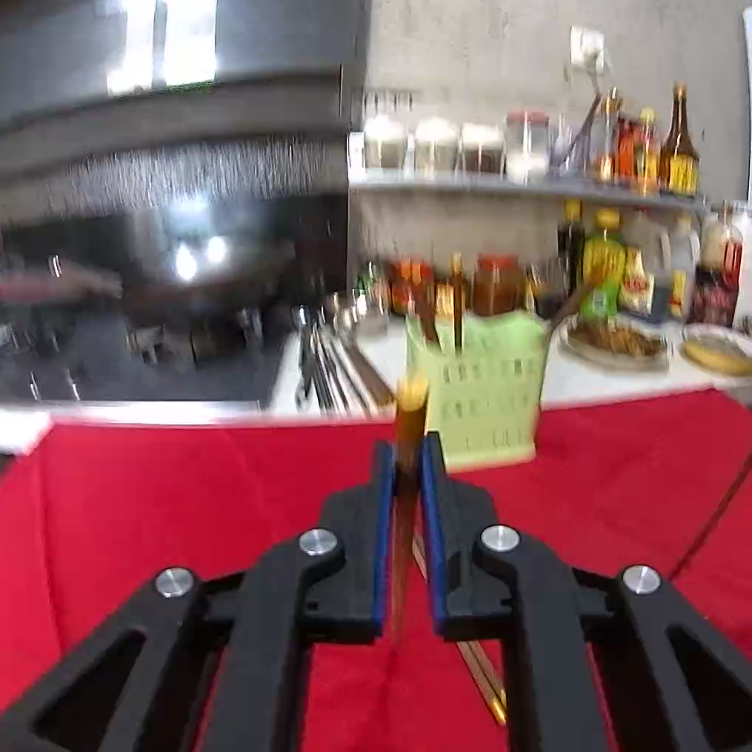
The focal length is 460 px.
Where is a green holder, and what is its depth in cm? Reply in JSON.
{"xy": [486, 391], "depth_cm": 43.6}
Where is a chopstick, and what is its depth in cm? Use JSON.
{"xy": [474, 655], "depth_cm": 24.8}
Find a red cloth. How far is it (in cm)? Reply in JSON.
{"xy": [622, 484], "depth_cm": 42.0}
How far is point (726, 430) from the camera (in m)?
0.498
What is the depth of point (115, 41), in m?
0.620
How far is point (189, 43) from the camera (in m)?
0.659
